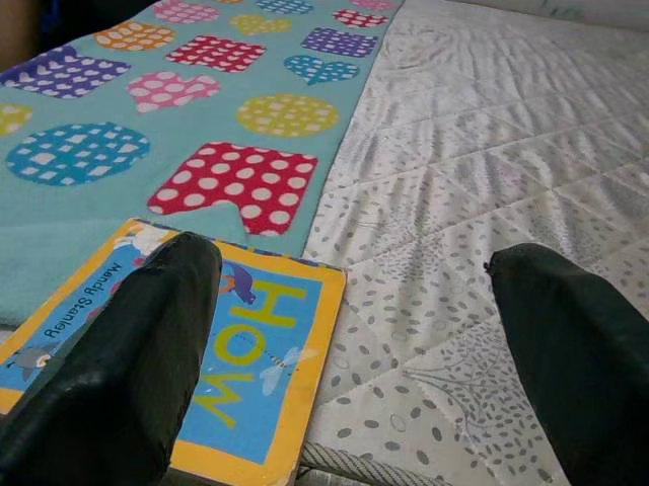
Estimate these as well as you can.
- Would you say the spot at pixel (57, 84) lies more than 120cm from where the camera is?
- No
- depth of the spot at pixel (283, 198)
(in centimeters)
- About 40cm
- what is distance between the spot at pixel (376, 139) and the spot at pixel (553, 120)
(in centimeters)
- About 29cm
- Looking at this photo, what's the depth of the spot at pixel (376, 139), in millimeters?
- About 514mm
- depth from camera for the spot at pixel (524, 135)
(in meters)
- About 0.56m
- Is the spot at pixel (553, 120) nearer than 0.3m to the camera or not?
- No
